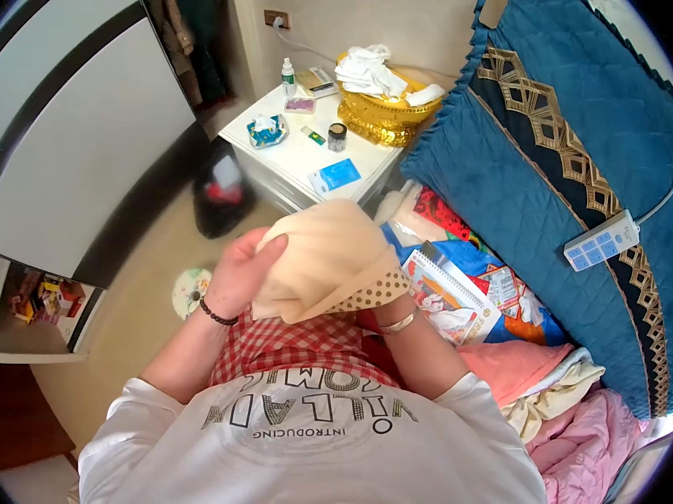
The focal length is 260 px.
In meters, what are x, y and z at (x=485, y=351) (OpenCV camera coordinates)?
(0.337, 0.220, 0.482)

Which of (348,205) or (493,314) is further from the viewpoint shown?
(493,314)

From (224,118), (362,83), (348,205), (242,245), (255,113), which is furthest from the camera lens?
(224,118)

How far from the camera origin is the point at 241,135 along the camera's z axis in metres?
0.660

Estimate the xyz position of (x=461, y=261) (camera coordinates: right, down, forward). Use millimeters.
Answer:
(326, 24, 624)

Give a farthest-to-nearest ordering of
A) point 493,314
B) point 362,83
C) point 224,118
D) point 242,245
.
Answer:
1. point 224,118
2. point 493,314
3. point 362,83
4. point 242,245

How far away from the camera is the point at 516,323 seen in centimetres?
59.6

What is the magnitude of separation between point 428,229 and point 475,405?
47.4cm

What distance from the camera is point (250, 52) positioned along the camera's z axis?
780 mm

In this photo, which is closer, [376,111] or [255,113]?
[376,111]

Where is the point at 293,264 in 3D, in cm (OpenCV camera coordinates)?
(-4.9, 1.4, 29.4)

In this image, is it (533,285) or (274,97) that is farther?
(274,97)

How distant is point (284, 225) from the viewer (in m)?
0.292

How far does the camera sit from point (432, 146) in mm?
538

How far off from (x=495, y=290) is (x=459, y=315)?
14.4cm

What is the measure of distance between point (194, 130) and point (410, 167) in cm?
84.4

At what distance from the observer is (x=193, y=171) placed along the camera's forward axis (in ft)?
3.029

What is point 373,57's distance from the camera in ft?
1.761

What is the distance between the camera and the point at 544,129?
283mm

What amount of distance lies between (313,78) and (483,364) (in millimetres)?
936

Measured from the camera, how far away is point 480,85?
1.144ft

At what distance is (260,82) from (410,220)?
35.29 inches

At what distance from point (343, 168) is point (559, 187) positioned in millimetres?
516
